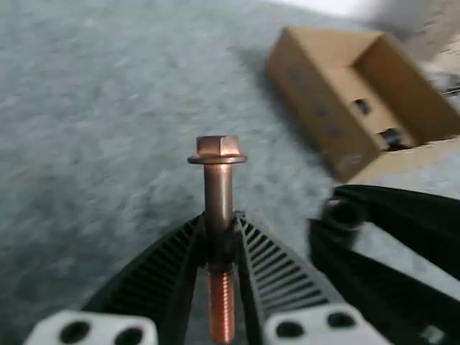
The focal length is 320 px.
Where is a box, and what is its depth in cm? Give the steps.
Location: (317, 78)
Endpoints: (311, 28), (413, 167)
Span in the image = sqrt((413 - 311)^2 + (167 - 28)^2) = 172 px
Physical span ≈ 16.1 cm
Distance = focal length * physical span / span in the image = 320 * 16.1 / 172 = 30.0 cm
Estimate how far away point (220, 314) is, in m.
0.120
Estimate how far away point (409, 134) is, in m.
0.359
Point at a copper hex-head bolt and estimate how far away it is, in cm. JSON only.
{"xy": [218, 152], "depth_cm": 10.6}
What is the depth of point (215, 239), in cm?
11.5
